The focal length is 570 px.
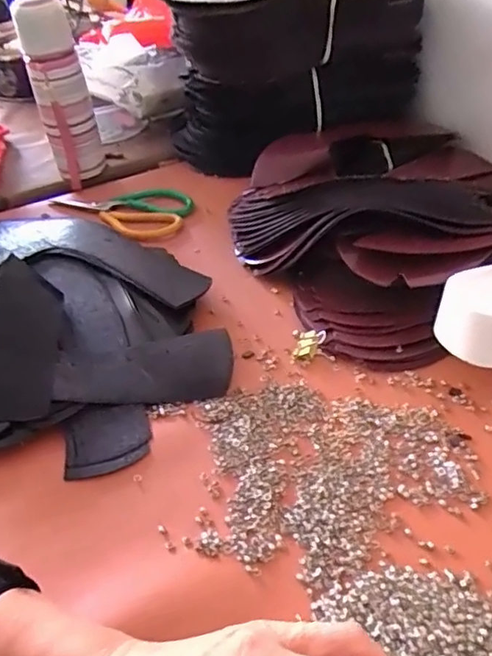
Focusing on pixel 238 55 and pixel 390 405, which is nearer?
pixel 390 405

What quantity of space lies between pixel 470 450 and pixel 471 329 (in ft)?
0.31

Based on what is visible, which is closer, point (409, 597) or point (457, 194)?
point (409, 597)

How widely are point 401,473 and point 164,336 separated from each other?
0.780 feet

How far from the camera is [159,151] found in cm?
79.8

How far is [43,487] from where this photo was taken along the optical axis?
0.44 m

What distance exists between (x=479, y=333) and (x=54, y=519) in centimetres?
34.4

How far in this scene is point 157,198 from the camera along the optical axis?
72.4 cm

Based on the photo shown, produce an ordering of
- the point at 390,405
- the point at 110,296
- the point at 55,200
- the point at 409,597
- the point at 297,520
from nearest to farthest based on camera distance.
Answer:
the point at 409,597 → the point at 297,520 → the point at 390,405 → the point at 110,296 → the point at 55,200

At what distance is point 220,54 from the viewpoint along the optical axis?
65.0cm

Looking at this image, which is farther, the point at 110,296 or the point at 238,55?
the point at 238,55

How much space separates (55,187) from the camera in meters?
0.75

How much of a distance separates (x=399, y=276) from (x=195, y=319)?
19.7 cm

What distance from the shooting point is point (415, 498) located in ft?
1.35

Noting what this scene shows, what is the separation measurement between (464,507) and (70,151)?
614 mm

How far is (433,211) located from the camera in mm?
546

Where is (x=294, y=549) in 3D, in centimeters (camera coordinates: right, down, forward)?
(3.4, 15.3, 39.2)

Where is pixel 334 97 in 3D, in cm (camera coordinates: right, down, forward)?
(11.0, -28.4, 70.3)

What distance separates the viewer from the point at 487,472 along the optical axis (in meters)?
0.42

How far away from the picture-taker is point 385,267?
0.52m

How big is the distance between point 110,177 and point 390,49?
392 millimetres

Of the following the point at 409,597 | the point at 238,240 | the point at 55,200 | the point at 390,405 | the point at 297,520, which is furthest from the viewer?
the point at 55,200

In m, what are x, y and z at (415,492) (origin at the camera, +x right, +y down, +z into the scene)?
(0.124, 0.121, 0.416)
